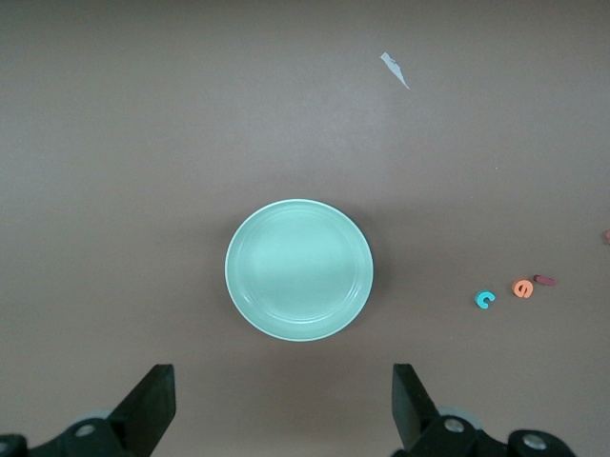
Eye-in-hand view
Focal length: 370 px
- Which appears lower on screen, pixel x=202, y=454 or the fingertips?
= pixel x=202, y=454
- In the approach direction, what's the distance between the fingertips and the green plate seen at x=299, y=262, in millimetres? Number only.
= 347
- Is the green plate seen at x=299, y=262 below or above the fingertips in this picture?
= above
